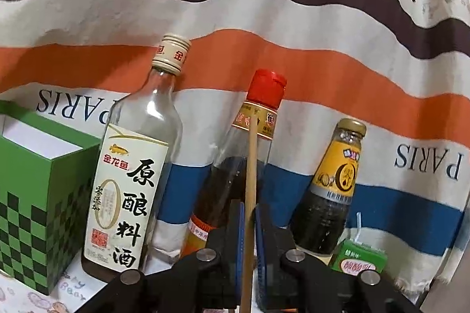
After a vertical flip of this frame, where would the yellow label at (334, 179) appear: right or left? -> Right
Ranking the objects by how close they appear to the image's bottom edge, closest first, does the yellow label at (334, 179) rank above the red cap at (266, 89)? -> Yes
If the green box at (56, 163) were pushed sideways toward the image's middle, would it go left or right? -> Right
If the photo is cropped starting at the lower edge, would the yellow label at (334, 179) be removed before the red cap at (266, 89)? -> Yes
